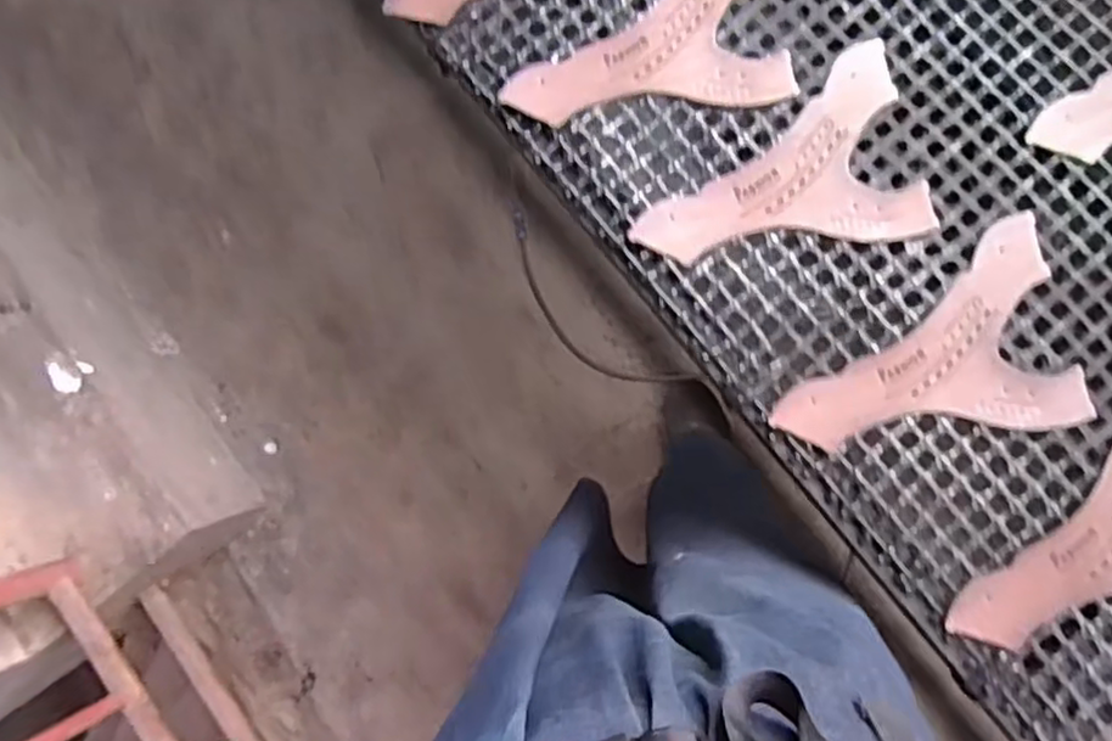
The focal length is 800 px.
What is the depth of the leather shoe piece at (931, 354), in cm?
55.5
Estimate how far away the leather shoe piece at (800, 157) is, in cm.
57.6
